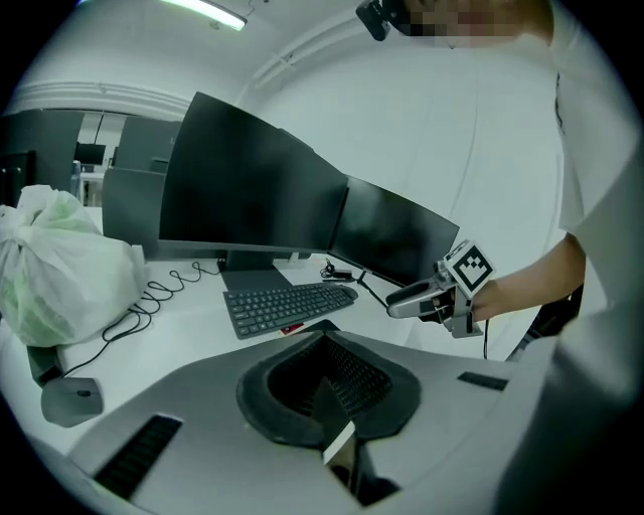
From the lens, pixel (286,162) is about 35.9 cm away.
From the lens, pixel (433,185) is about 63.8 cm away.
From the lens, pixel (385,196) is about 60.3 cm away.
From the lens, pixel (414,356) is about 6.6 cm away.
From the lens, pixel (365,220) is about 63.7 cm away.
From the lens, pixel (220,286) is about 37.4 cm away.
